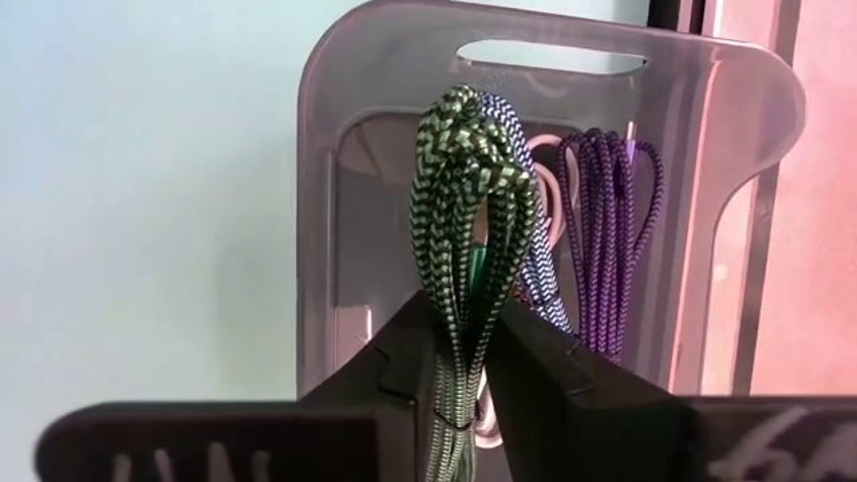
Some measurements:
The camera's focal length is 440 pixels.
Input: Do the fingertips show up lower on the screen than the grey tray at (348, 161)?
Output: Yes.
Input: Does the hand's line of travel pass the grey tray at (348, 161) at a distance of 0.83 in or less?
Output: No.
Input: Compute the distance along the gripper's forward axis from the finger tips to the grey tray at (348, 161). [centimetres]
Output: 7.5
